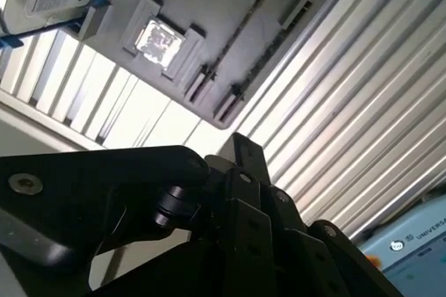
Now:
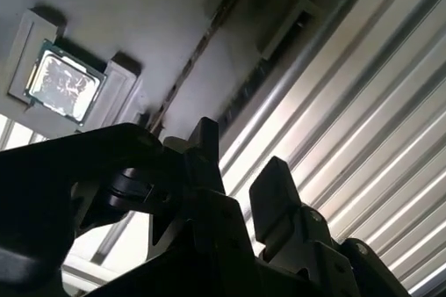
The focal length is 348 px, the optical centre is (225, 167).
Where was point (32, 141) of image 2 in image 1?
[128, 82]
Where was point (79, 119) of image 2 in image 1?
[165, 65]
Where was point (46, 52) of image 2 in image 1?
[151, 21]
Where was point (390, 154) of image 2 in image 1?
[366, 99]
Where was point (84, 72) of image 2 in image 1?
[172, 34]
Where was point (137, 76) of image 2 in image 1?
[204, 38]
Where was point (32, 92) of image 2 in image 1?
[138, 47]
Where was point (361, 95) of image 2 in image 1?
[345, 56]
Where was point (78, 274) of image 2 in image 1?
hidden
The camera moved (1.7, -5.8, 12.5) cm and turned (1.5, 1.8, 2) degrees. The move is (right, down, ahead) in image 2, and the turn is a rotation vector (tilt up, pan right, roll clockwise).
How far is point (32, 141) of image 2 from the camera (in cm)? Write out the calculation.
Same point in image 1: (128, 82)
Lens distortion: small
With the camera's turn undone = (128, 82) rotated by (-1.5, -1.8, -2) degrees = (114, 94)
Parallax in x = 114 - 32 = 82 px
Pixels from centre = 114 - 225 = -111 px
Depth = (focal length × move right - pixels from centre × move ahead) / parallax = (348 × 1.7 - (-111) × 12.5) / 82 = (591.6 - (-1387.5)) / 82 = 1979.1 / 82 = 24.1 cm
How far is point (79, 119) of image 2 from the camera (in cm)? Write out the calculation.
Same point in image 1: (165, 65)
Lens distortion: small
With the camera's turn undone = (165, 65) rotated by (-1.5, -1.8, -2) degrees = (151, 77)
Parallax in x = 151 - 79 = 72 px
Pixels from centre = 151 - 225 = -74 px
Depth = (focal length × move right - pixels from centre × move ahead) / parallax = (348 × 1.7 - (-74) × 12.5) / 72 = (591.6 - (-925)) / 72 = 1516.6 / 72 = 21.1 cm
